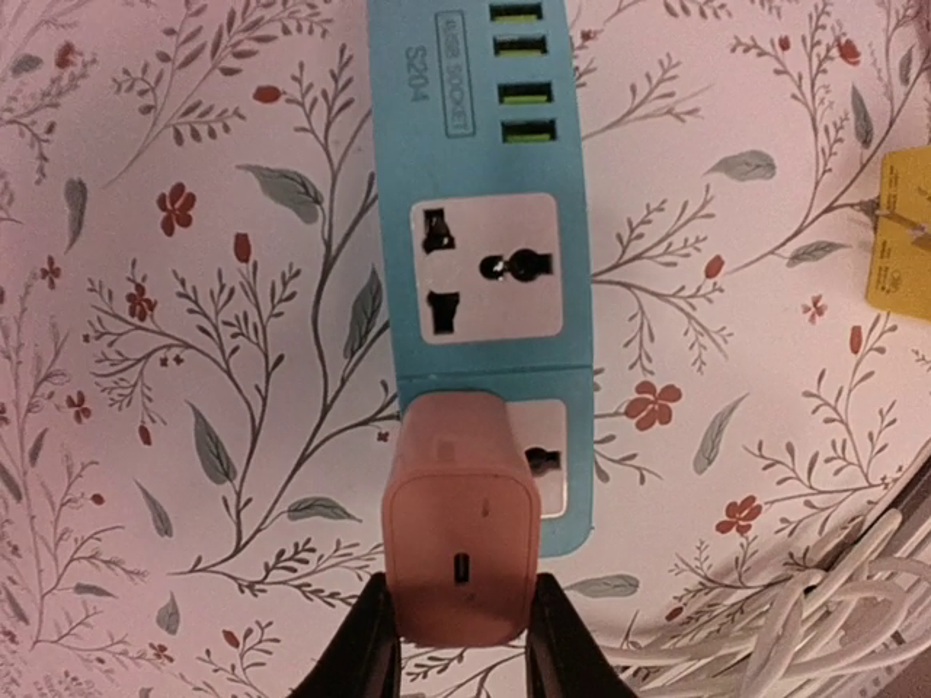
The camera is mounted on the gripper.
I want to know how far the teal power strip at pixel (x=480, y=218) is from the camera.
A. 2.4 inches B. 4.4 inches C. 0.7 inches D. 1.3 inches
B.
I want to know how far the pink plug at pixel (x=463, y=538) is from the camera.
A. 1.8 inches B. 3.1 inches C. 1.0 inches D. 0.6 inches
B.
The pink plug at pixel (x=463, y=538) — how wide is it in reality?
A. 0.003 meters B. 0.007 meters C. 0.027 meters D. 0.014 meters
C.
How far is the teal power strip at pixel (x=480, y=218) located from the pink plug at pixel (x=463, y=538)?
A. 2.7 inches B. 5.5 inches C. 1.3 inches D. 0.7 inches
A.
